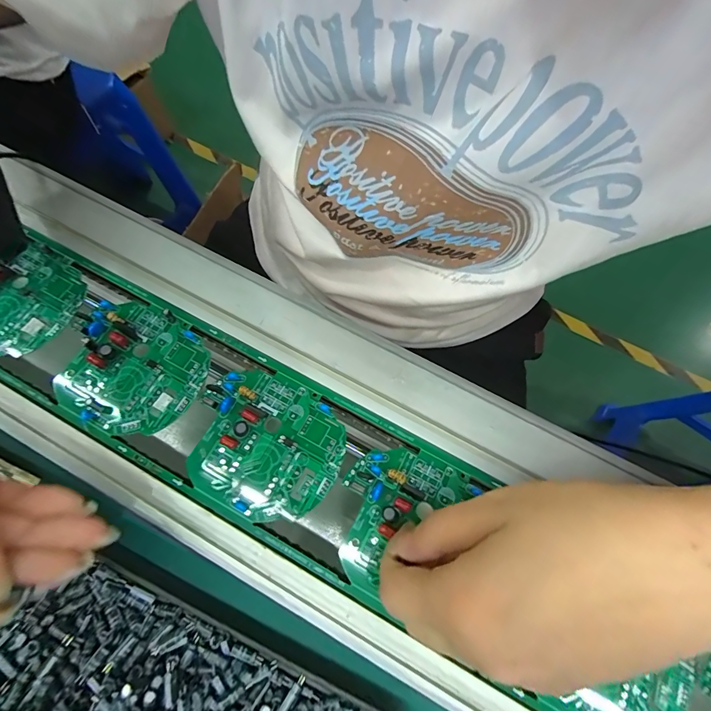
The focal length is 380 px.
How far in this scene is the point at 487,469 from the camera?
0.231 meters

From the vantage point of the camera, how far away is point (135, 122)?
2.675ft

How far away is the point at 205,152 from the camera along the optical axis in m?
1.319

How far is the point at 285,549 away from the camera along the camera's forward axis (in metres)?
0.216

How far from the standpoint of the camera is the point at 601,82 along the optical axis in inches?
5.75

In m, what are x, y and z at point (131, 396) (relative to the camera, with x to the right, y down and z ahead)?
(-0.143, 0.026, 0.244)

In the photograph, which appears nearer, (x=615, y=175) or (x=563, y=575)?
(x=563, y=575)

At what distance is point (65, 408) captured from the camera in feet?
0.791

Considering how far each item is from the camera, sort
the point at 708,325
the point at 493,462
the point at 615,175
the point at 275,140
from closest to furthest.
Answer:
the point at 615,175 < the point at 493,462 < the point at 275,140 < the point at 708,325

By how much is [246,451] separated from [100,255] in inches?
7.04

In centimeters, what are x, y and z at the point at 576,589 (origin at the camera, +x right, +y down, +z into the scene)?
(7.5, 7.9, 13.0)

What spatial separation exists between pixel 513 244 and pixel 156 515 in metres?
0.262

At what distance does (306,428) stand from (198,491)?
0.237ft

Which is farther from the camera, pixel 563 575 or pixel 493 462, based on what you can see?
pixel 493 462

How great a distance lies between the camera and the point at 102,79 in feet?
2.373

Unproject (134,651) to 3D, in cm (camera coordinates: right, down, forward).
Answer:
(-9.3, 12.5, 16.1)

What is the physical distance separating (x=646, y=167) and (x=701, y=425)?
74.6cm

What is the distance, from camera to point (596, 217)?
19.9cm

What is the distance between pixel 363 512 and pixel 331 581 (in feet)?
0.131

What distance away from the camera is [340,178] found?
24.6 cm

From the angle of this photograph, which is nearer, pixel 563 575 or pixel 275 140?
pixel 563 575

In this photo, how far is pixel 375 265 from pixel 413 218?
0.089m

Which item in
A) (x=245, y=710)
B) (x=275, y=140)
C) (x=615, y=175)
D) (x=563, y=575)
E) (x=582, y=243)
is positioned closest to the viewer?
(x=563, y=575)
